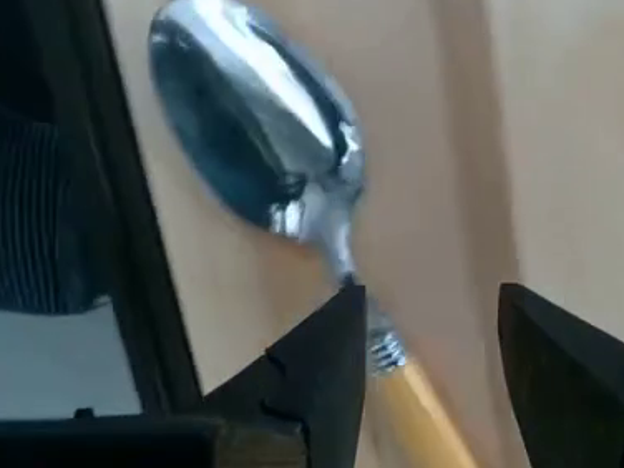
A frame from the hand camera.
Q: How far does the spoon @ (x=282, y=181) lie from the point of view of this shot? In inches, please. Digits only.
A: 5.2
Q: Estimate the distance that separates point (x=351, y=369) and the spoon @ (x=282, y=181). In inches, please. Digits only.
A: 2.4
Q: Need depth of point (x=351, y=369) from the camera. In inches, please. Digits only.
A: 3.2
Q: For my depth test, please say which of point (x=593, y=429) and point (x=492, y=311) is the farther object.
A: point (x=492, y=311)
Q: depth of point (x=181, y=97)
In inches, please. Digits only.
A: 5.3
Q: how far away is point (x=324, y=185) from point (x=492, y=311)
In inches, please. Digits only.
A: 2.0
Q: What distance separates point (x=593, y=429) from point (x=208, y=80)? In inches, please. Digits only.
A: 4.2
